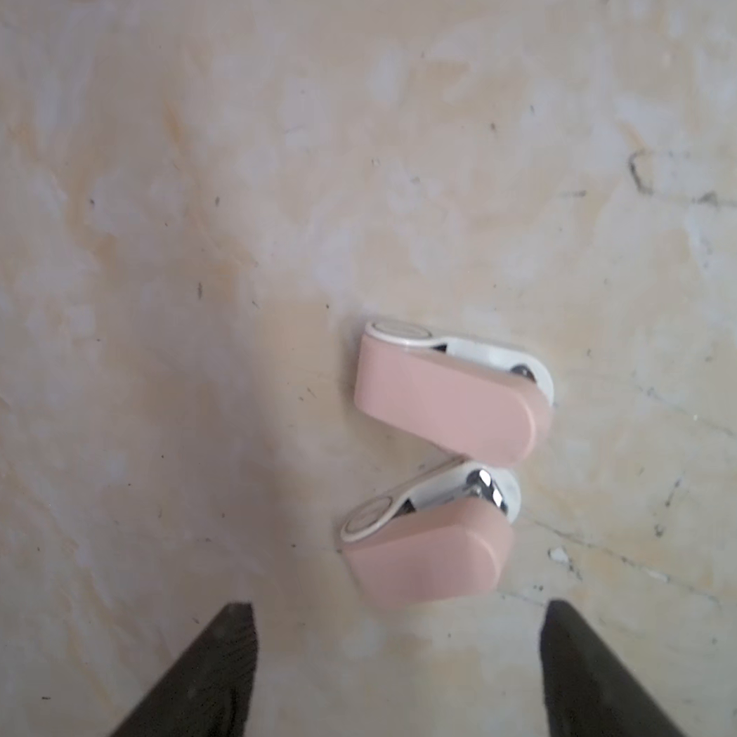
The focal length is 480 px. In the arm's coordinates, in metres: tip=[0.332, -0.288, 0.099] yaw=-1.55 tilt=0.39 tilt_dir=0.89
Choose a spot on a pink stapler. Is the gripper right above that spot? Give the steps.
Pink stapler: pixel (468, 392)
Spot straight below the gripper: (465, 450)
Error right in the picture ≈ 0.006 m
Error up in the picture ≈ 0.034 m
Picture right, in the arm's axes = (cos(yaw), sin(yaw)) = (cos(-1.55), sin(-1.55)) = (0.021, -1.000)
Picture up, in the arm's axes = (-sin(yaw), cos(yaw)) = (1.000, 0.021)
Move = error right · picture right + error up · picture up = 0.006 · (0.021, -1.000) + 0.034 · (1.000, 0.021) = (0.034, -0.005) m
Goal = tip + move = (0.332, -0.288) + (0.034, -0.005) = (0.366, -0.293) m
Distance to move = √(0.034² + (-0.005)²) = 0.034 m
Lined up (within 0.02 m)? 0.034 ≥ 0.02, so no
